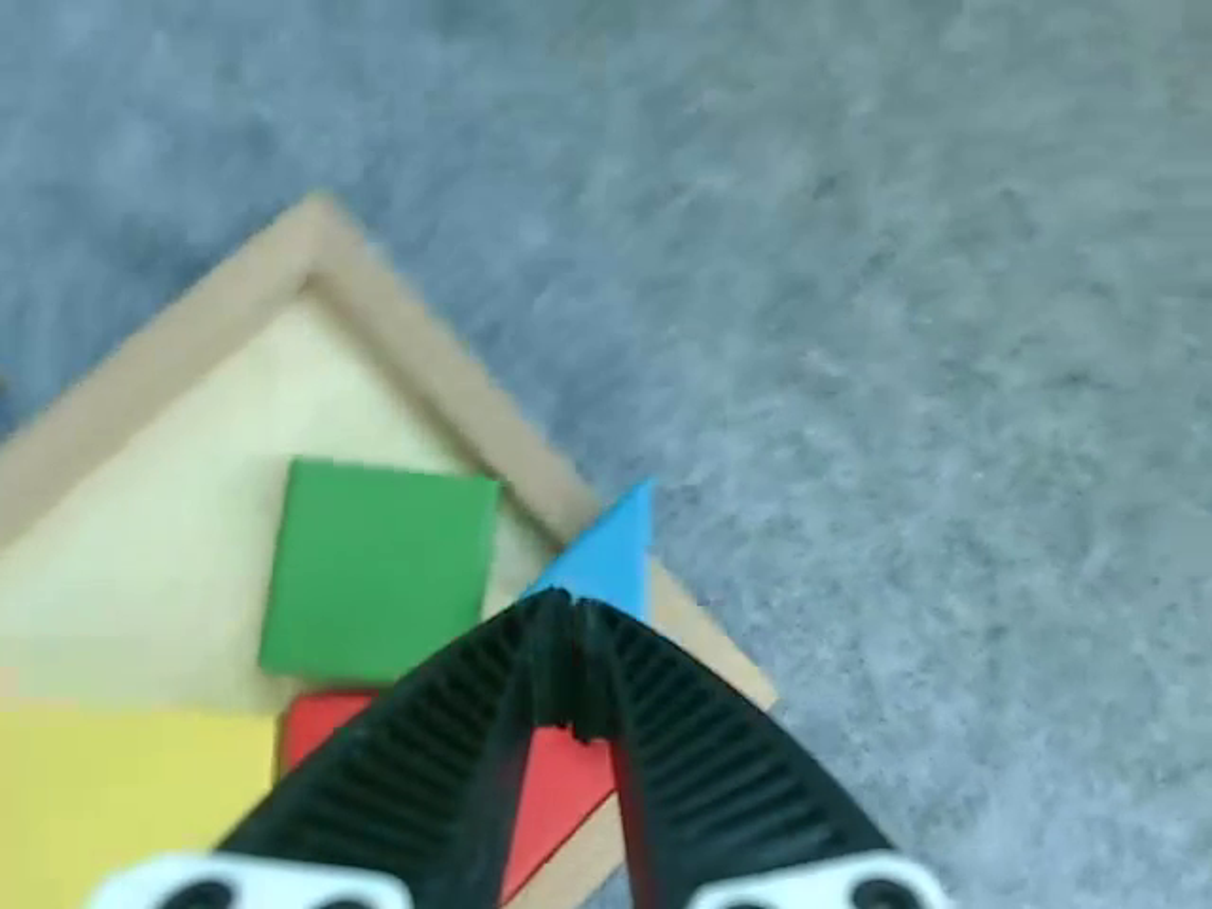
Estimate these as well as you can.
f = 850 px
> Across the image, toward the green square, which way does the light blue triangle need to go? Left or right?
left
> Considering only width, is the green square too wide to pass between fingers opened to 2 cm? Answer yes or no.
yes
